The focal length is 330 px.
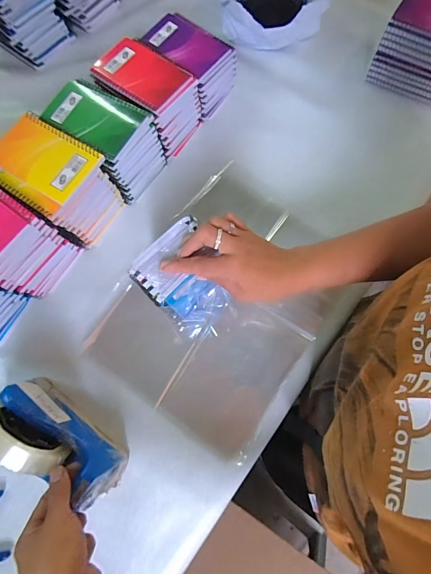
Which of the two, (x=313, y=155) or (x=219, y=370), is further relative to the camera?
(x=313, y=155)

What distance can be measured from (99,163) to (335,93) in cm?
42.2

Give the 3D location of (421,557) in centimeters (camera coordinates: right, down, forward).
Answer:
(10.9, 14.2, 18.4)

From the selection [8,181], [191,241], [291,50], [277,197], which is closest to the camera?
[191,241]

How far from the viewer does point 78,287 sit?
49.8 cm

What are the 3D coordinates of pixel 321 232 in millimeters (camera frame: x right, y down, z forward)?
(161, -85, 499)

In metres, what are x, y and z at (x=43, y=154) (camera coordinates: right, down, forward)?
(-0.217, -0.170, 0.420)

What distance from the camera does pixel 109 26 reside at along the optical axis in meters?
0.64

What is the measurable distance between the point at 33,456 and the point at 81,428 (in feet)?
0.25

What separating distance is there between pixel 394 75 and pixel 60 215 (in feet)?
1.82

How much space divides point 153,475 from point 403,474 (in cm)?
31.7

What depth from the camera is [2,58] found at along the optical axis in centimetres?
60.6

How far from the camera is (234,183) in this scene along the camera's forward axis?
1.666ft

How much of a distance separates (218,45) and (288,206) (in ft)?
0.89

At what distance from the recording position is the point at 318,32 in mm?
574

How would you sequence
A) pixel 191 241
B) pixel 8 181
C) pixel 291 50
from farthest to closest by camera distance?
1. pixel 291 50
2. pixel 8 181
3. pixel 191 241

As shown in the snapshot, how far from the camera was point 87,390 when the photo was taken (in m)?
0.46

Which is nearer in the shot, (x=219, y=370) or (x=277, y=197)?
(x=219, y=370)

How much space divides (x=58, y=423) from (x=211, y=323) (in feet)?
0.71

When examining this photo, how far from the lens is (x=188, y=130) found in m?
0.53

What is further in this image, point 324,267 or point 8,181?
point 8,181

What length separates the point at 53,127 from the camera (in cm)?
42.6

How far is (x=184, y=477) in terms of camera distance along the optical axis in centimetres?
43.3
